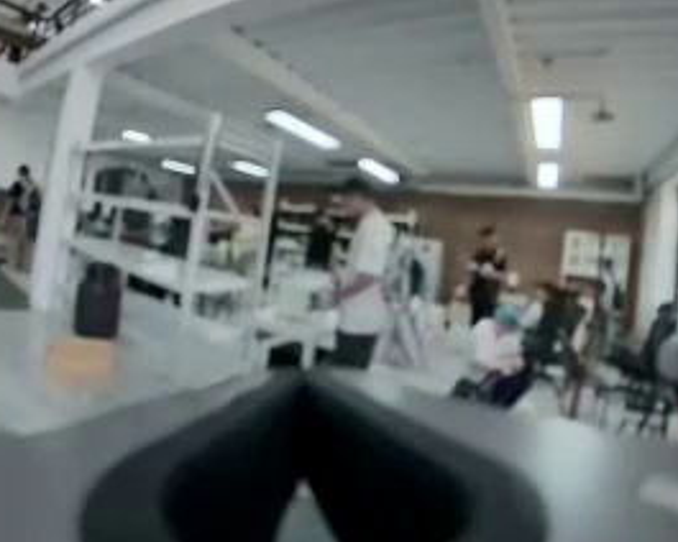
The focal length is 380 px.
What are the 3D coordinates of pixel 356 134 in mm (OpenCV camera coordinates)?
(239, -1638, 4446)

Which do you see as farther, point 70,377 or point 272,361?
point 272,361

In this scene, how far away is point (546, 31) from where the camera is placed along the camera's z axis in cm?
206.2

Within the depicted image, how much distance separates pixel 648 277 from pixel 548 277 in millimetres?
1561

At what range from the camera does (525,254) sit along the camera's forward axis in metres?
6.270

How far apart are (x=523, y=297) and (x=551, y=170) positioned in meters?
2.527

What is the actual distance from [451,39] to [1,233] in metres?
6.524

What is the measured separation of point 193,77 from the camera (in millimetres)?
3523

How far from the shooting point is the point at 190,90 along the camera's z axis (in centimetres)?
390.8

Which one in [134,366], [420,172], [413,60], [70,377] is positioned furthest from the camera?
[420,172]

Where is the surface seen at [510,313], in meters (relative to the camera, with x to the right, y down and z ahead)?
(1.389, 0.373, 3.108)

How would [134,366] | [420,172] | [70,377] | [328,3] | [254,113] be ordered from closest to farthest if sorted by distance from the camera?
[70,377], [134,366], [328,3], [254,113], [420,172]

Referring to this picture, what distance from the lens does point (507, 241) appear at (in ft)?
20.959

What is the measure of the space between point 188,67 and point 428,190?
485.1cm

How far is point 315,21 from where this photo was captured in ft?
7.533

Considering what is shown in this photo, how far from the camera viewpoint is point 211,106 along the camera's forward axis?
175.67 inches

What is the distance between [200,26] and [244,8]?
1.361ft

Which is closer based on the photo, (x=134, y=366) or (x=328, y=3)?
(x=134, y=366)

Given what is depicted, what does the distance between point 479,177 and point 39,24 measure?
7.579 meters

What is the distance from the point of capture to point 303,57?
113.69 inches

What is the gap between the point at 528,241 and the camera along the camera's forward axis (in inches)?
246.03

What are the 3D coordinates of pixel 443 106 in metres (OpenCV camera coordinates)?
(1.098, -1.628, 3.616)

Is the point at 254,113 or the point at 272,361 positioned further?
the point at 254,113
